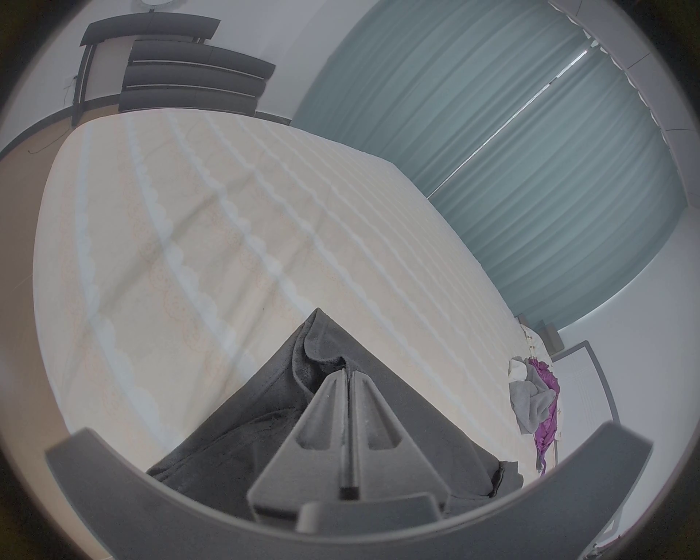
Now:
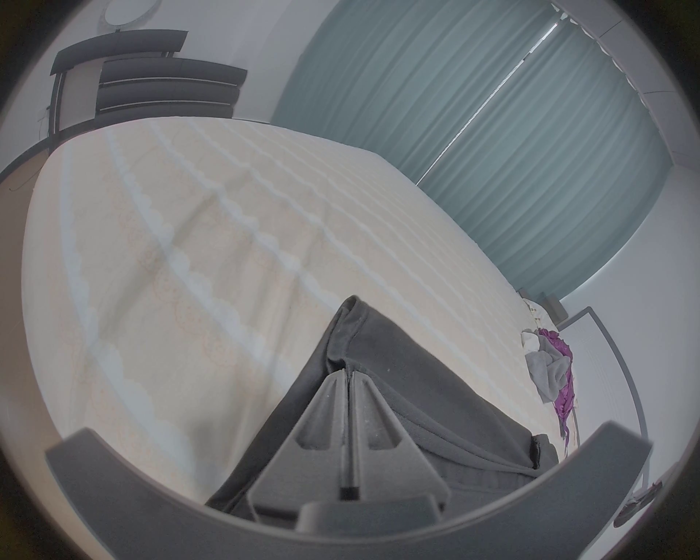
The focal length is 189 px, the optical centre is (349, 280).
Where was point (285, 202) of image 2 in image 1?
[281, 208]
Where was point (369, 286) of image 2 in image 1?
[347, 297]
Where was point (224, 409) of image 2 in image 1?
[190, 386]
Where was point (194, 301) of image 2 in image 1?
[181, 291]
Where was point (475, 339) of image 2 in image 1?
[453, 362]
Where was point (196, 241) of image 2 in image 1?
[191, 238]
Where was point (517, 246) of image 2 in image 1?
[521, 272]
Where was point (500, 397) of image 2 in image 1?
[470, 423]
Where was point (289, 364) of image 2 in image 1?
[253, 358]
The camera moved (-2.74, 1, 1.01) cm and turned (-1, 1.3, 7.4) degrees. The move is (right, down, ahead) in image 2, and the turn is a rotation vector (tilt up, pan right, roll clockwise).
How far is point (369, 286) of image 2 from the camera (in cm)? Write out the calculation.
In image 1: (347, 297)
Lens distortion: small
Without the rotation = (347, 297) rotated by (1, -1.3, -7.4) degrees = (345, 294)
Disparity in x = 345 - 369 = -24 px
Pixels from centre = 345 - 349 = -4 px
Depth = (focal length · move right - pixels from centre · move ahead) / disparity = (189 · (-2.74) - (-4) · 1.01) / (-24) = (-517.86 - (-4.04)) / (-24) = -513.82 / (-24) = 21.4 cm
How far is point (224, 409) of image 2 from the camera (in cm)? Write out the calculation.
In image 1: (190, 386)
Lens distortion: too large to triangulate
Estimated depth ≈ 7.9 cm
